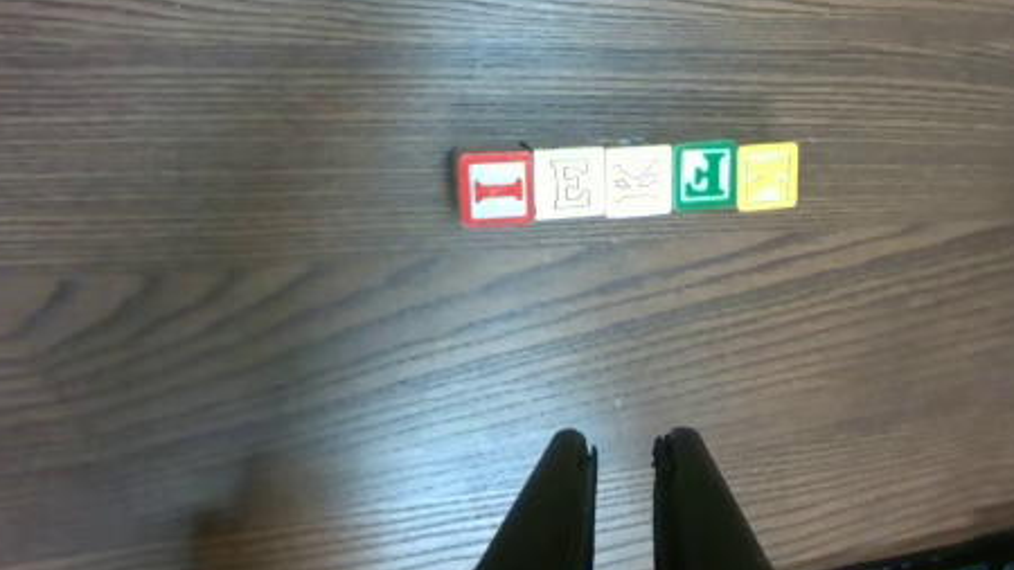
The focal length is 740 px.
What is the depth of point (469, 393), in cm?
34.3
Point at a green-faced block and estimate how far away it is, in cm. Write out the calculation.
Location: (706, 161)
Edges: (705, 143), (705, 210)
Apparent size = 210 - 143 = 67 px
True size ~ 3.0 cm
Depth = focal length * true size / apparent size = 740 * 3.0 / 67 = 33.1 cm
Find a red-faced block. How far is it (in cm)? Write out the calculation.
Location: (494, 174)
Edges: (495, 154), (495, 226)
Apparent size = 226 - 154 = 72 px
True size ~ 2.9 cm
Depth = focal length * true size / apparent size = 740 * 2.9 / 72 = 29.8 cm
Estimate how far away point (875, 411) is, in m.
0.41
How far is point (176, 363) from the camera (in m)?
0.30
